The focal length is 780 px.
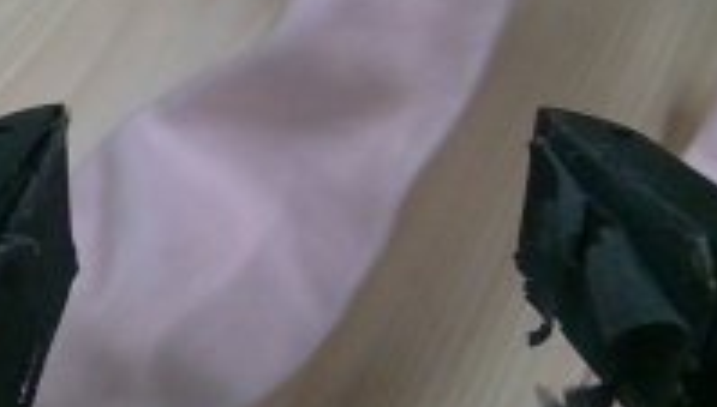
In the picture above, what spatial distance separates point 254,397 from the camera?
6.02 inches

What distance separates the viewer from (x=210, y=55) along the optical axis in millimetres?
188

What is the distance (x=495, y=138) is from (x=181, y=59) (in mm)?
77

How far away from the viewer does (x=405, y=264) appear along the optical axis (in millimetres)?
168

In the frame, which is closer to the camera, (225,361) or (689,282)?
(689,282)

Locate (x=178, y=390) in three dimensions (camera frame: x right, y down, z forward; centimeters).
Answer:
(-3.4, 3.5, 14.7)

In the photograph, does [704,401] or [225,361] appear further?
[225,361]

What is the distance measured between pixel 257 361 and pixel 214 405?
0.012 meters

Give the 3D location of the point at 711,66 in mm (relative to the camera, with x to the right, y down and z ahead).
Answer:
(80, -32, 192)

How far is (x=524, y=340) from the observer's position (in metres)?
0.162

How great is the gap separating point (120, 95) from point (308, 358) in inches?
3.05

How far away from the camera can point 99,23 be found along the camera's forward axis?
19.2 cm

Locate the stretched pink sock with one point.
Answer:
(311, 160)

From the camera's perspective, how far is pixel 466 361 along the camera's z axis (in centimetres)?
16.0

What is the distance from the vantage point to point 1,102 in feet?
0.590

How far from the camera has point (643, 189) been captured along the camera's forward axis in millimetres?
82

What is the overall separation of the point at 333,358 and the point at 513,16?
96mm
